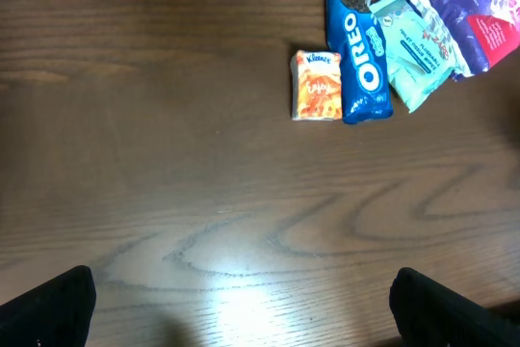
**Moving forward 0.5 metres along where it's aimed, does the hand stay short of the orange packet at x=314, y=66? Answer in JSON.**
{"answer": false}

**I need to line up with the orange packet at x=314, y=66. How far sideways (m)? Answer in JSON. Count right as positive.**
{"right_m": 0.079}

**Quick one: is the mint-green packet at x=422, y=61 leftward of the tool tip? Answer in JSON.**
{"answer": false}

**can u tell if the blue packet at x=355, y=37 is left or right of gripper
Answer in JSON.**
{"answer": "right"}

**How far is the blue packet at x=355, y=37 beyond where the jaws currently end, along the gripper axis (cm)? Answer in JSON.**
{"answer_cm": 30.1}

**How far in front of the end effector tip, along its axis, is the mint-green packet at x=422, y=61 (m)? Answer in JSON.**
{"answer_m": 0.296}

